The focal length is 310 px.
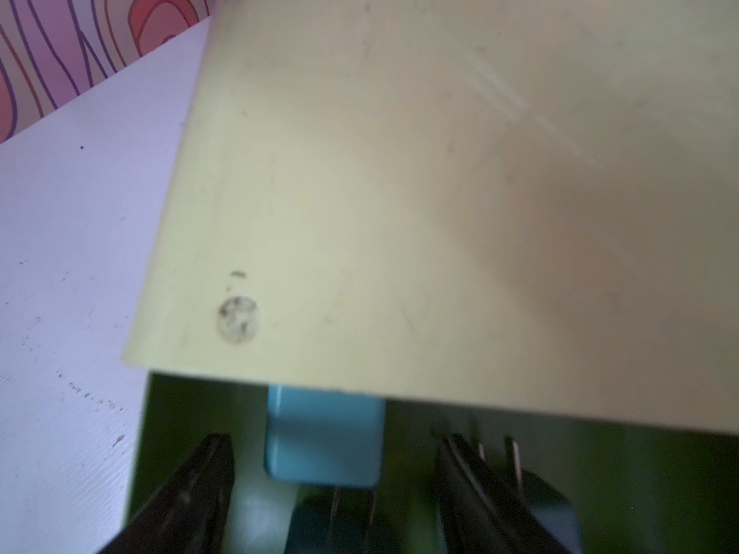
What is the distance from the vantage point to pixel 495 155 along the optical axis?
90mm

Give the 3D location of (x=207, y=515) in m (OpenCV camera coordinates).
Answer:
(-0.043, 0.059, 0.079)

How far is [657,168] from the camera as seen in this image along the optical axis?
0.098 metres

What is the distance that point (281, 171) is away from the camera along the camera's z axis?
7.8cm

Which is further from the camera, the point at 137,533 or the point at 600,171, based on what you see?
the point at 600,171

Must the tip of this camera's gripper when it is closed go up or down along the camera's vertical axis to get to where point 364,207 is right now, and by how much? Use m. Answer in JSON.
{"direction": "up", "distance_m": 0.067}

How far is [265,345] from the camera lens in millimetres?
65

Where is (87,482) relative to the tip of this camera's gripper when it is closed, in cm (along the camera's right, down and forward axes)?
(-21.5, 10.2, 13.1)

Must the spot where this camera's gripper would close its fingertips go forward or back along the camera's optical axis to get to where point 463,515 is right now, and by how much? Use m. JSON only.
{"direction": "back", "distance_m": 0.022}

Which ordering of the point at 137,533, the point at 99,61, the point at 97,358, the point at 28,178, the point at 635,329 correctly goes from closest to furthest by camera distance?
the point at 137,533, the point at 635,329, the point at 97,358, the point at 28,178, the point at 99,61

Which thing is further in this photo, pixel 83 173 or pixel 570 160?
pixel 83 173

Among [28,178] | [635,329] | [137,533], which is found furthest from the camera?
[28,178]

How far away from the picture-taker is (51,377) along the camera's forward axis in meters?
0.242

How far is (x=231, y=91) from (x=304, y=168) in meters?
0.031

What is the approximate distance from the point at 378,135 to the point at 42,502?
351mm

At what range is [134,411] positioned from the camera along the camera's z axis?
24.6cm

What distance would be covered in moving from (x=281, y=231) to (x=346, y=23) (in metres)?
0.067

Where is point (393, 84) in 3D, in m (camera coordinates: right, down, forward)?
(0.006, -0.052, 0.091)

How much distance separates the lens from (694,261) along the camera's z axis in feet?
0.296

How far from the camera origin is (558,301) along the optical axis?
3.12 inches

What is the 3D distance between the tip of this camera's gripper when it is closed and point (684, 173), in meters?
0.126

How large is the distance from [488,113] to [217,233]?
82mm

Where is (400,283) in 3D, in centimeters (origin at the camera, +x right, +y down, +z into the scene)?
(0.7, 0.1, 7.4)

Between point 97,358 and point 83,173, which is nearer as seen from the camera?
point 97,358

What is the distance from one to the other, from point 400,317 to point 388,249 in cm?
1.6

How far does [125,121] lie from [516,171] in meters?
0.411

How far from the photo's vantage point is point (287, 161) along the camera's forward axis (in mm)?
80
